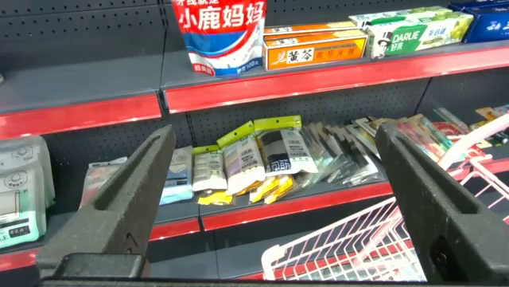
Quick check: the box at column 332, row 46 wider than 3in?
Nope
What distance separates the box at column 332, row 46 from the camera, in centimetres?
Roughly 45.9cm
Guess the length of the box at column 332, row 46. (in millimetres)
Roughly 187mm
